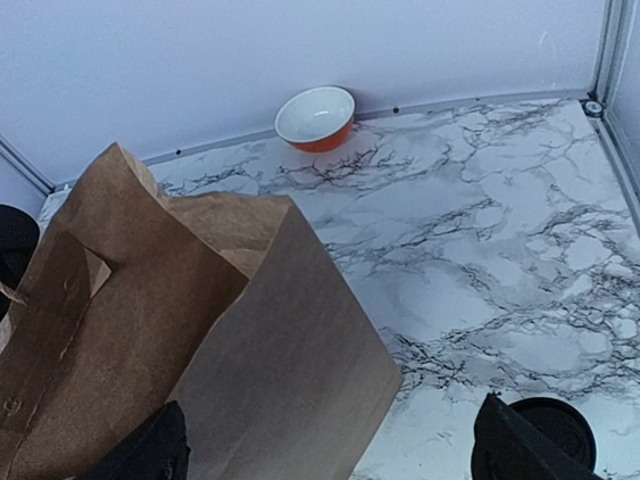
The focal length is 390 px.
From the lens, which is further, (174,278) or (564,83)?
(564,83)

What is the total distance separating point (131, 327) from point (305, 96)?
0.45 m

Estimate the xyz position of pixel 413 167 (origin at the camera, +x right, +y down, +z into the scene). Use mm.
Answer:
(124, -95, 504)

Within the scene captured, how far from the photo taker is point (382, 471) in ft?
1.08

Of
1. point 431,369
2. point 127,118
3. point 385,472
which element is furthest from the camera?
point 127,118

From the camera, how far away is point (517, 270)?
39.0 centimetres

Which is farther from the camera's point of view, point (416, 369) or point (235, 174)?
point (235, 174)

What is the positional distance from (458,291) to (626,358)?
20.1 centimetres

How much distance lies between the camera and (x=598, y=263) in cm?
35.9

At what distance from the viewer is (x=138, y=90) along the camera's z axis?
589 mm

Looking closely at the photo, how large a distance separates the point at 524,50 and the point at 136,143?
702 millimetres

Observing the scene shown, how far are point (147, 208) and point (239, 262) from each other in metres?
0.06

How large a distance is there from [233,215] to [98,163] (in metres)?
0.08

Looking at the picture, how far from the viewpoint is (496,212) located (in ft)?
1.42

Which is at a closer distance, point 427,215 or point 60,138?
point 427,215

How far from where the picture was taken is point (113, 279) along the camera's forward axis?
199 millimetres

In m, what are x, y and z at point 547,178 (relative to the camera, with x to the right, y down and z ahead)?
(0.286, -0.076, 0.433)

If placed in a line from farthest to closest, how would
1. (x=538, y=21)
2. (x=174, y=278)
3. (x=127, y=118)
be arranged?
(x=127, y=118) → (x=538, y=21) → (x=174, y=278)

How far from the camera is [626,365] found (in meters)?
0.30

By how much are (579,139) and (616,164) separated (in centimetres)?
6.5

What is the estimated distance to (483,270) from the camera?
1.323 feet

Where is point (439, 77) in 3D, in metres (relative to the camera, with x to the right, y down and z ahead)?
(0.178, -0.241, 0.532)

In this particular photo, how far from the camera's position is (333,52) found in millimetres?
517
